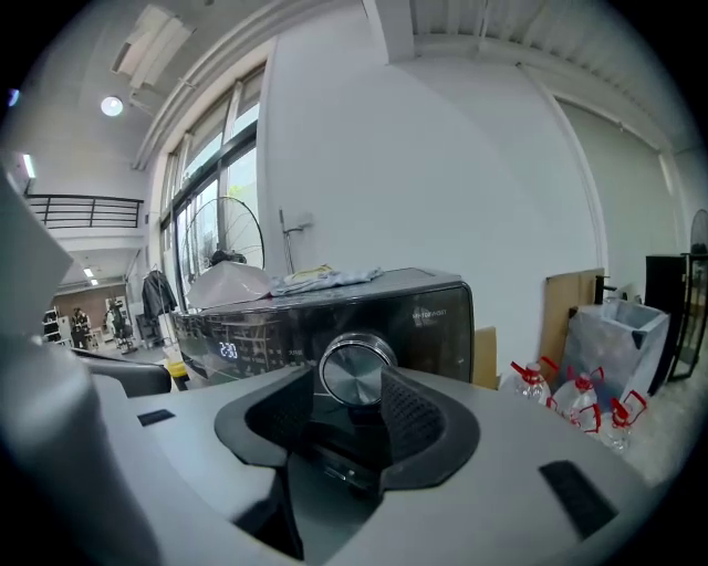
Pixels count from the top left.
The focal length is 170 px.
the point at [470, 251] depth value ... 0.735m.
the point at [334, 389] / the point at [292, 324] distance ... 0.070m.
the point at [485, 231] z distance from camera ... 0.700m.
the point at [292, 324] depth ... 0.152m.
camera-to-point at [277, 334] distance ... 0.157m.
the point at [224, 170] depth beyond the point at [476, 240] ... 0.724m.
